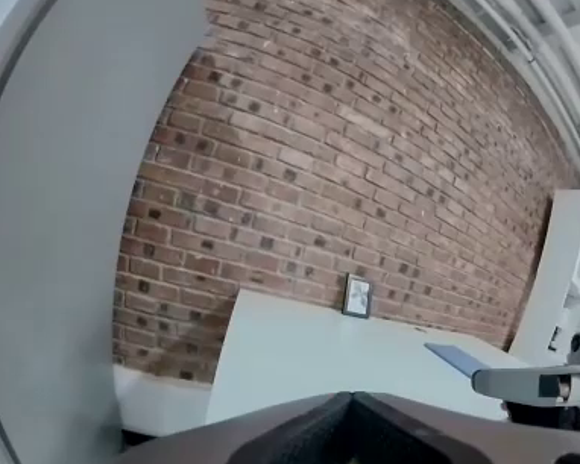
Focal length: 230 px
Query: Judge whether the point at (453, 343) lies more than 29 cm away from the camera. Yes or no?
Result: yes
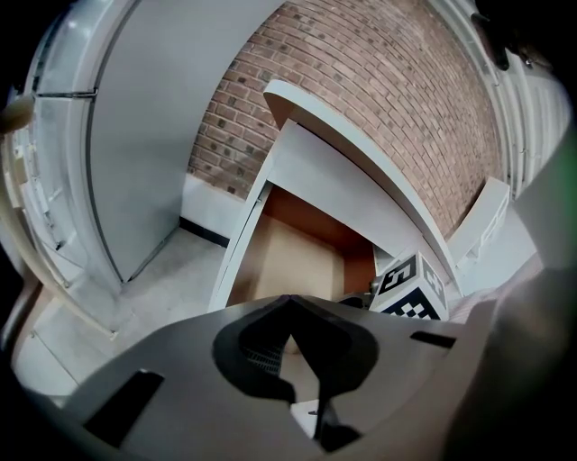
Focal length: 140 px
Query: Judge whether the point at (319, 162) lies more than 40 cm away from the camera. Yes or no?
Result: no
